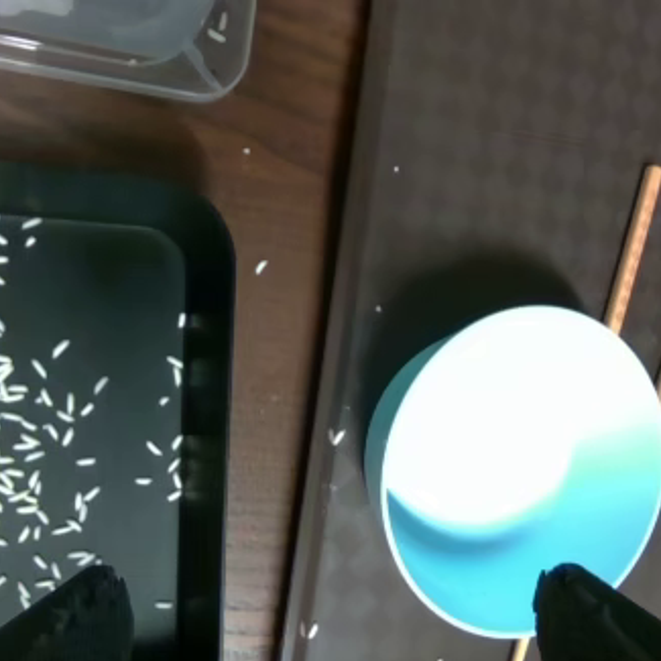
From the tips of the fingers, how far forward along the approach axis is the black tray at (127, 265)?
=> 0.151 m.
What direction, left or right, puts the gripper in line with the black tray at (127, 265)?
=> Left.
